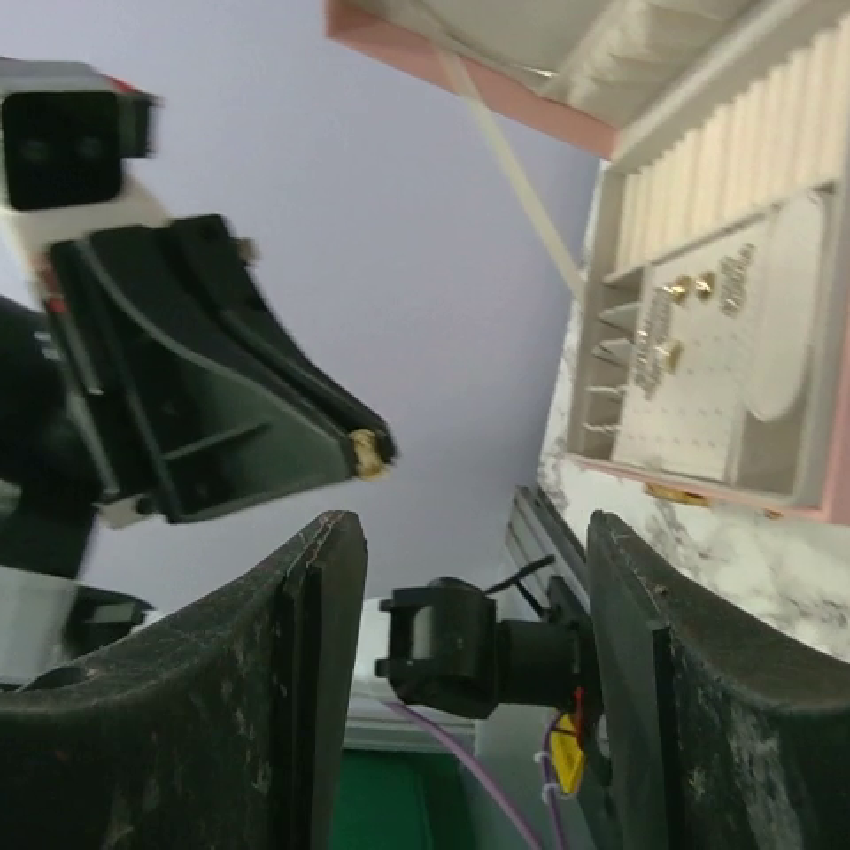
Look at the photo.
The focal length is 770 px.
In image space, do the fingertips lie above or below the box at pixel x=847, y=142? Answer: The fingertips appear below the box at pixel x=847, y=142 in the 2D image.
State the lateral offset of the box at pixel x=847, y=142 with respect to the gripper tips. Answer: To be in line with the box at pixel x=847, y=142, the fingertips should slide 0.103m to the right.
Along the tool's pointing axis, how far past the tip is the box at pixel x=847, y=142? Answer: For the fingertips to be even with the box at pixel x=847, y=142, the arm must advance 0.117m.
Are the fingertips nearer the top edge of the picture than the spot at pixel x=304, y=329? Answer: No.
